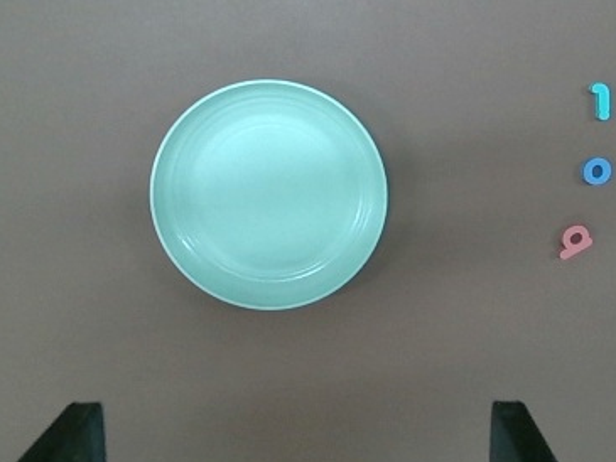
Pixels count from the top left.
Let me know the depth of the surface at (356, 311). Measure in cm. It's 60.4 centimeters away.
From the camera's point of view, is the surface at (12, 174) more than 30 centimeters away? Yes.
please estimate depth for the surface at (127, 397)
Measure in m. The camera is 0.628 meters from the surface at (127, 397).
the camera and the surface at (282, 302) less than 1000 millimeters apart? Yes.
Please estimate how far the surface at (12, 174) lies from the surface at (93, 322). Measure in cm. Somewhere around 14.9 centimeters.
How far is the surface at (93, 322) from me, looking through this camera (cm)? It's roughly 60.9 centimeters from the lens.
